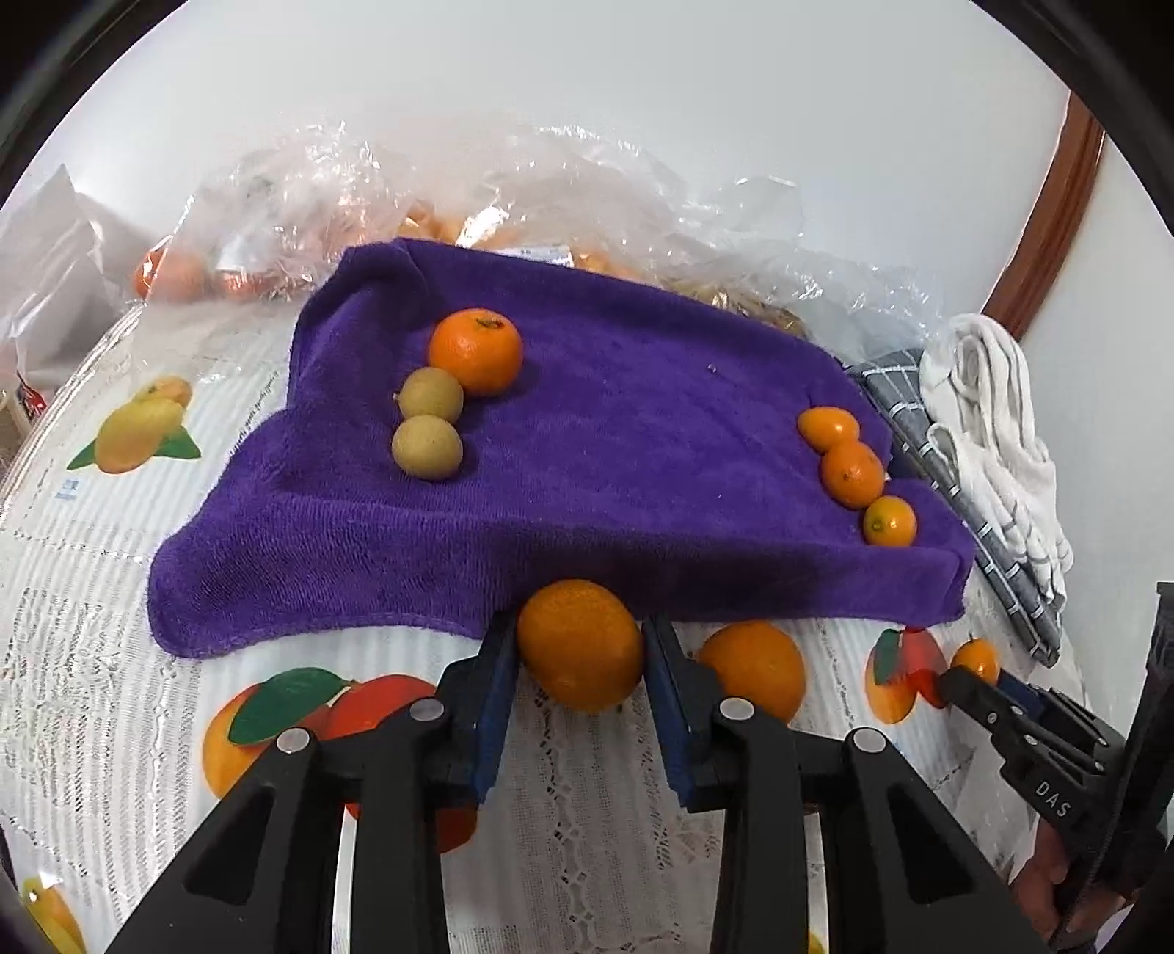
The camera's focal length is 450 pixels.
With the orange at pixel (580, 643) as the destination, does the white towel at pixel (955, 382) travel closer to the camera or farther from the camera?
Closer.

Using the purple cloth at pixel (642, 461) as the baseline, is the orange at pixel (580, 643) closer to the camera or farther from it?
Closer.

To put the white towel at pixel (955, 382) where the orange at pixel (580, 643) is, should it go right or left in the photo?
Left.

